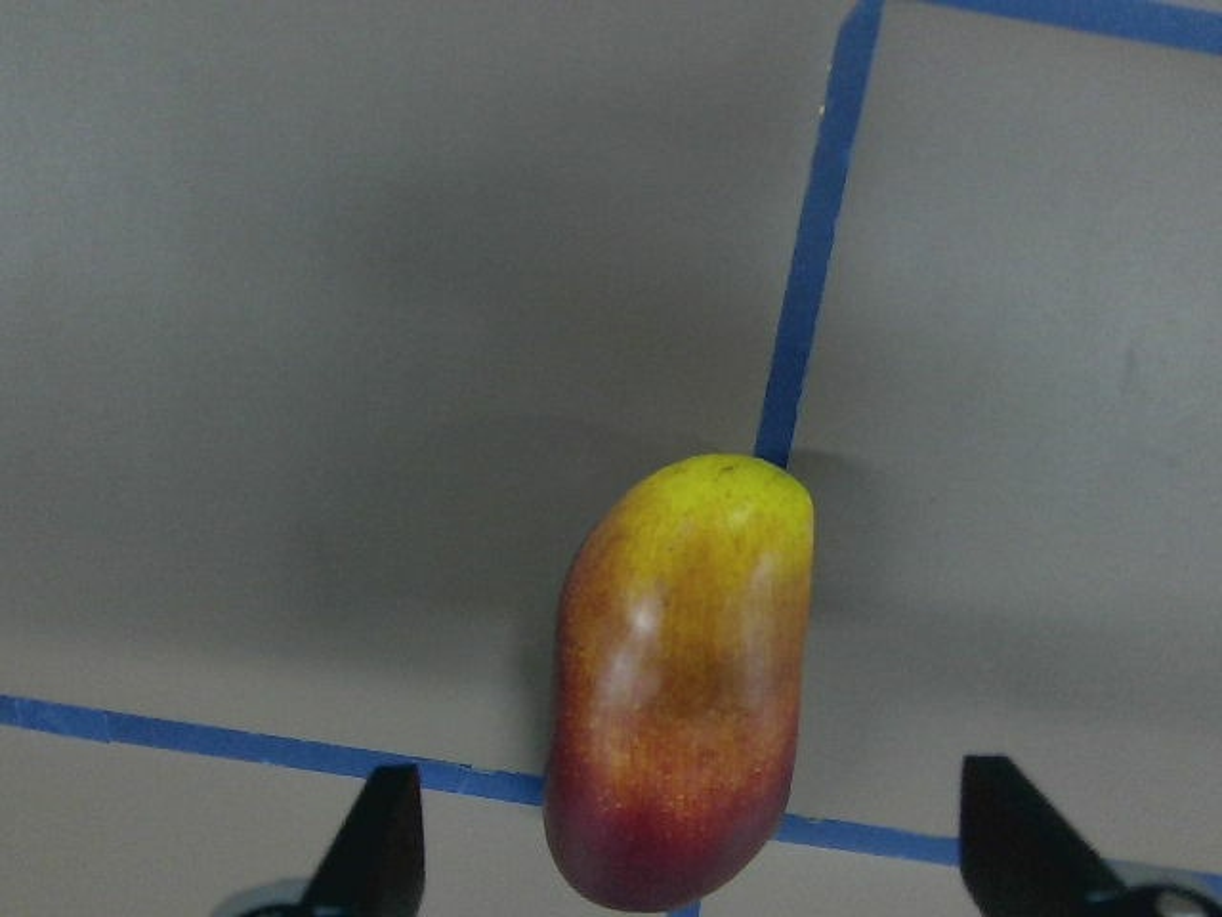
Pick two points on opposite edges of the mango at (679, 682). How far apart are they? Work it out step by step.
Actual size ≈ 5.7 cm
Endpoints: (554, 671), (798, 693)
Size in pixels = √((798 - 554)² + (693 - 671)²) = 245 px
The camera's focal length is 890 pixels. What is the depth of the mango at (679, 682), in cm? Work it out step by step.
Depth = focal length × actual size / size in pixels = 890 × 5.7 / 245 = 20.7 cm
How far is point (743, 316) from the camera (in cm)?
23.2
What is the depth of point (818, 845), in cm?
26.0
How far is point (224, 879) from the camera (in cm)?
26.6
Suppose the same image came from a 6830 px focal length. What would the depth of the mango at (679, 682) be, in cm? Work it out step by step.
Depth = focal length × actual size / size in pixels = 6830 × 5.7 / 245 = 158.9 cm
